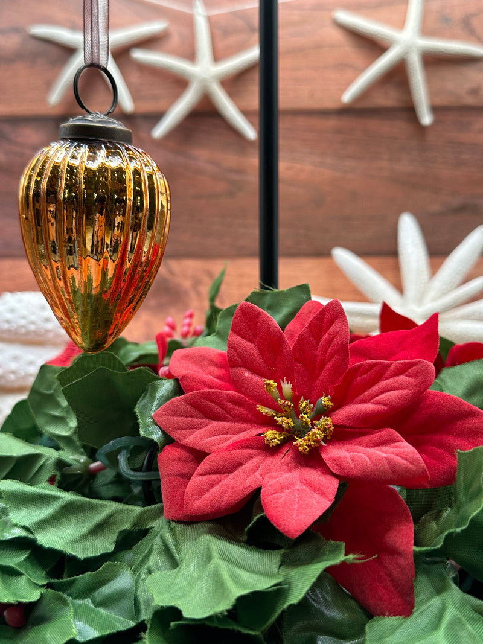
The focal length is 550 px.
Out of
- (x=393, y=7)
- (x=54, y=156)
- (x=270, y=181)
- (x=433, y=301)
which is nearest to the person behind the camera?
(x=54, y=156)

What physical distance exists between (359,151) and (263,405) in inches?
20.8

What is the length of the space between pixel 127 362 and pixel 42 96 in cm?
52

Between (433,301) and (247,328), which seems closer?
(247,328)

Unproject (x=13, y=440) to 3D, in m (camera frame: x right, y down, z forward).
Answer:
(-0.11, 0.06, 0.26)

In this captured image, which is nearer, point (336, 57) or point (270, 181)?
point (270, 181)

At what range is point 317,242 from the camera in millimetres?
695

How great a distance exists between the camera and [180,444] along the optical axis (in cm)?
22

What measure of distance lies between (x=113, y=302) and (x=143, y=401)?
0.04m

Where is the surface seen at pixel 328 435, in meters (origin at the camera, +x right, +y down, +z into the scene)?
(0.03, 0.04, 0.21)

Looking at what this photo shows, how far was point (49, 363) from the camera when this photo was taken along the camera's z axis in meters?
0.32

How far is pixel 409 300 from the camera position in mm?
529

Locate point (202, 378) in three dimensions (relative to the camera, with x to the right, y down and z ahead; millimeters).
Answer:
(-16, 23, 229)

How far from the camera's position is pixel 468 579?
21 centimetres

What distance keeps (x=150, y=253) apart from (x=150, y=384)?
0.18 ft

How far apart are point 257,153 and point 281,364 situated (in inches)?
20.3

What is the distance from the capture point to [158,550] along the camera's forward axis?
0.21 meters

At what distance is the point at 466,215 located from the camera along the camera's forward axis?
2.20 ft

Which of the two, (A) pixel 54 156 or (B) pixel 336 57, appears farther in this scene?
(B) pixel 336 57

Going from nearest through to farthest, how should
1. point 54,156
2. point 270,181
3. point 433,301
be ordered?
1. point 54,156
2. point 270,181
3. point 433,301

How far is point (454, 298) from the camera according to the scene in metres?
0.50

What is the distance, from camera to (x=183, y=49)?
684mm

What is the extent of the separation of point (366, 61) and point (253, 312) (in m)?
0.55
